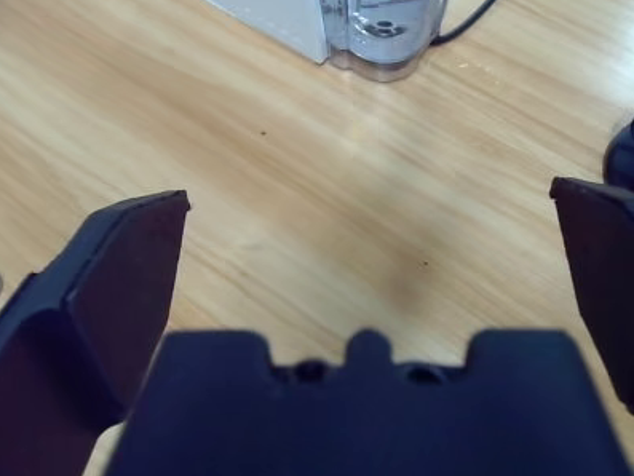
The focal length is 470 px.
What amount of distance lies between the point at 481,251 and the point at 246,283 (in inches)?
6.62

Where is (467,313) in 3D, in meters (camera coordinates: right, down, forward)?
(0.103, 0.052, 0.320)

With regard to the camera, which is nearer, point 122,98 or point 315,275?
point 315,275

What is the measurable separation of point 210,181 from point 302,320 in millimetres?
127

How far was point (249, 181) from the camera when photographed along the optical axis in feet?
1.193

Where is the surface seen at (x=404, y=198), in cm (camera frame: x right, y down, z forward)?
(6.5, -2.9, 34.7)

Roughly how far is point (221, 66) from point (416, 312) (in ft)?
0.826

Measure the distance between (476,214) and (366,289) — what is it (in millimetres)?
98

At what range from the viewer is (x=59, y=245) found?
364 mm

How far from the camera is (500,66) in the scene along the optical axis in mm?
369

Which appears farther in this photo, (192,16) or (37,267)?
(192,16)

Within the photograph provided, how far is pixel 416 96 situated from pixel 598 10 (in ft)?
0.585

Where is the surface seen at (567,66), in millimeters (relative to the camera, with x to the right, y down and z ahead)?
(204, -140, 363)

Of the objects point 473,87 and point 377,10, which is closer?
point 377,10

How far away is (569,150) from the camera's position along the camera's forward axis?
34.3cm

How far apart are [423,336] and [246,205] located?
159 mm

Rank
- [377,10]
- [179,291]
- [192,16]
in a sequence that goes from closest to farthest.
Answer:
[377,10]
[179,291]
[192,16]

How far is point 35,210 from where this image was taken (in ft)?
1.228

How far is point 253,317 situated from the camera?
0.335 m

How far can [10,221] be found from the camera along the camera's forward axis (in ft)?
1.226

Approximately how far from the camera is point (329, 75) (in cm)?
38.2

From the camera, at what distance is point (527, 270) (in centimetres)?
32.3

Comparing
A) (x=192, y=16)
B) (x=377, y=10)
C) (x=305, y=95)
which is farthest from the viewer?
(x=192, y=16)
